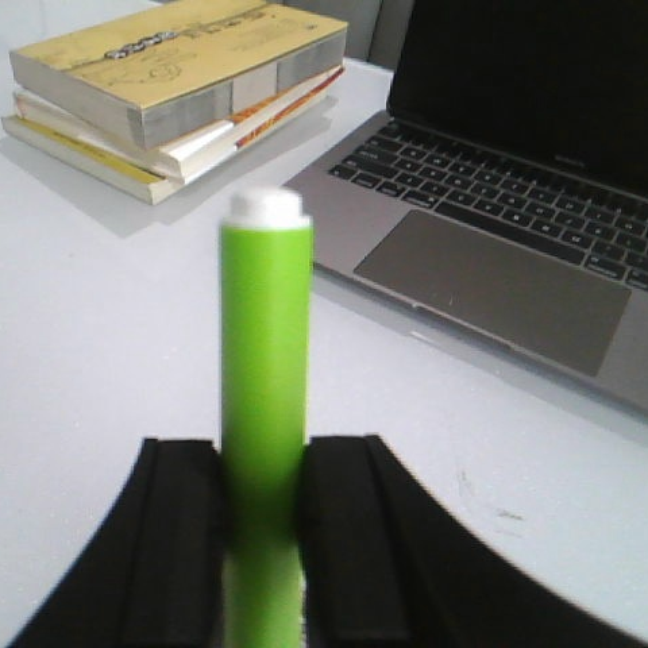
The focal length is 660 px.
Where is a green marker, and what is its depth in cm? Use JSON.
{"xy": [265, 235], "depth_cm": 9.3}
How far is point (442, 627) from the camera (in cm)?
7.1
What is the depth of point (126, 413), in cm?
31.6
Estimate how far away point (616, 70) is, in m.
0.446
